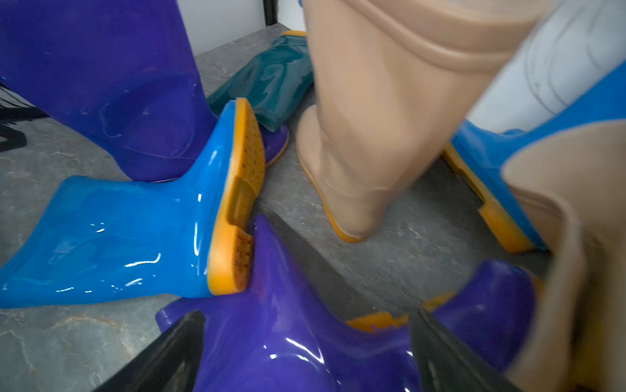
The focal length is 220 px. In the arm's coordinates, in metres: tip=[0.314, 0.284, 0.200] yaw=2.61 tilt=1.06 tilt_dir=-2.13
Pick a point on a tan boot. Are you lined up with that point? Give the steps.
Tan boot: pixel (407, 59)
Where the gripper would land, going straight down: (299, 336)
Gap right in the picture: about 0.045 m
Gap up in the picture: about 0.103 m
Picture right, in the arm's axes = (cos(yaw), sin(yaw)) = (cos(2.61), sin(2.61)) = (-0.862, 0.507)
Picture up, in the arm's axes = (-sin(yaw), cos(yaw)) = (-0.507, -0.862)
Move = gap right * picture right + gap up * picture up = 0.045 * (-0.862, 0.507) + 0.103 * (-0.507, -0.862) = (-0.091, -0.066) m
Target = tip + move = (0.314, 0.284) + (-0.091, -0.066) = (0.223, 0.218) m
Length of the move = sqrt((-0.091)^2 + (-0.066)^2) = 0.112 m
Lined up (within 0.02 m)? 0.112 >= 0.02, so no
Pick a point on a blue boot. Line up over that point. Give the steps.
Blue boot: pixel (122, 240)
Where the gripper would land, going straight down: (299, 336)
Gap right in the picture: about -0.212 m
Gap up in the picture: about 0.091 m
Picture right, in the arm's axes = (cos(yaw), sin(yaw)) = (cos(2.61), sin(2.61)) = (-0.862, 0.507)
Picture up, in the arm's axes = (-sin(yaw), cos(yaw)) = (-0.507, -0.862)
Move = gap right * picture right + gap up * picture up = -0.212 * (-0.862, 0.507) + 0.091 * (-0.507, -0.862) = (0.137, -0.186) m
Target = tip + move = (0.314, 0.284) + (0.137, -0.186) = (0.451, 0.098) m
Length of the move = sqrt(0.137^2 + (-0.186)^2) = 0.231 m
Lined up before moving (within 0.02 m)? 0.231 >= 0.02, so no
